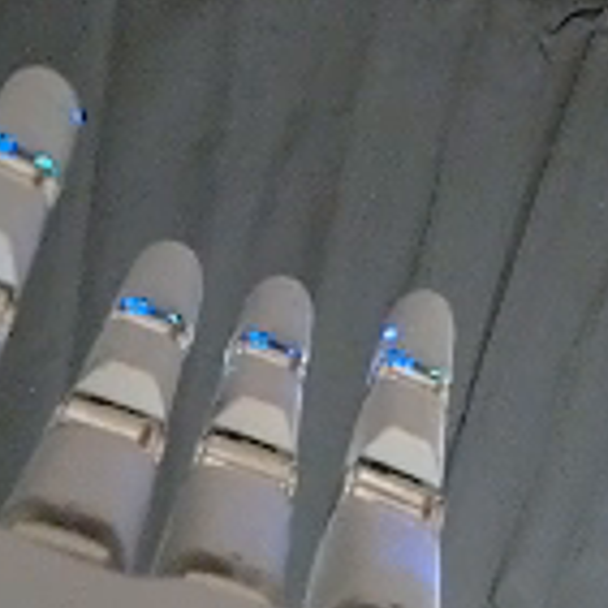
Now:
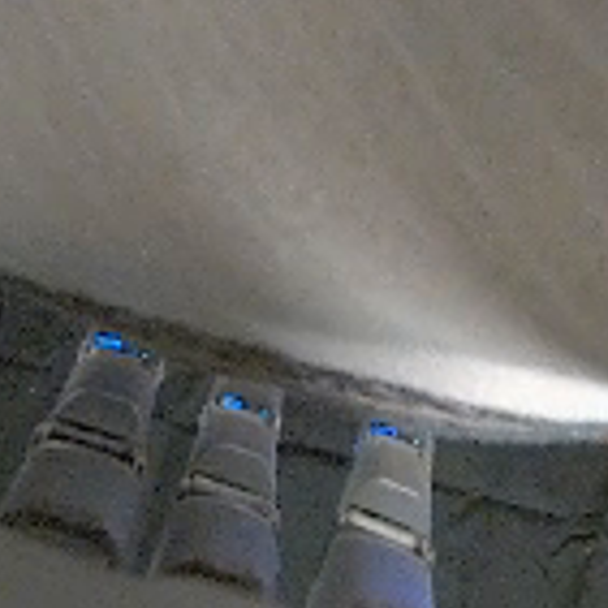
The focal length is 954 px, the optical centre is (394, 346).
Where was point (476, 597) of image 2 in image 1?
[465, 91]
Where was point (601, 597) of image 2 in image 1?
[599, 80]
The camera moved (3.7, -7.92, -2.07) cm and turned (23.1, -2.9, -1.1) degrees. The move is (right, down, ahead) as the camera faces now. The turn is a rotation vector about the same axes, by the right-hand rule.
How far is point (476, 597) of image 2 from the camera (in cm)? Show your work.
Match in image 1: (465, 91)
Lens distortion: small, but non-square pixels can throw off triangulation
Depth ≈ 86.0 cm
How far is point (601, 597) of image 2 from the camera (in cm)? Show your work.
Match in image 1: (599, 80)
Lens distortion: small, but non-square pixels can throw off triangulation
Depth ≈ 87.9 cm
